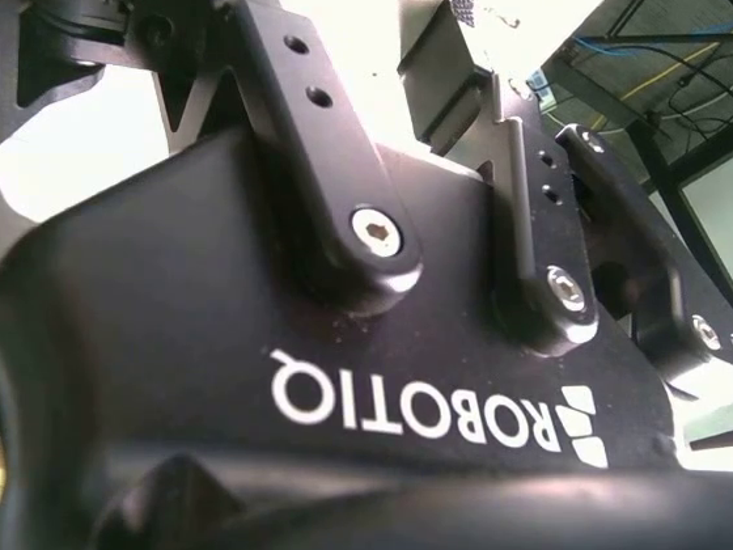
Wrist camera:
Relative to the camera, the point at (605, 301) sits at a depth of thirteen centimetres.
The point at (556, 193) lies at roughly eleven centimetres from the camera.
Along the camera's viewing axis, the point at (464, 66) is fifteen centimetres out.
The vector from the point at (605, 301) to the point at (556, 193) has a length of four centimetres.
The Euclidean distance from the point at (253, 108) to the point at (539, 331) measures six centimetres.
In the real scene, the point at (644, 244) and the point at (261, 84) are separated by nine centimetres, point to point.
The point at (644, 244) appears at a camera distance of twelve centimetres.
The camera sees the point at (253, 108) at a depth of nine centimetres.
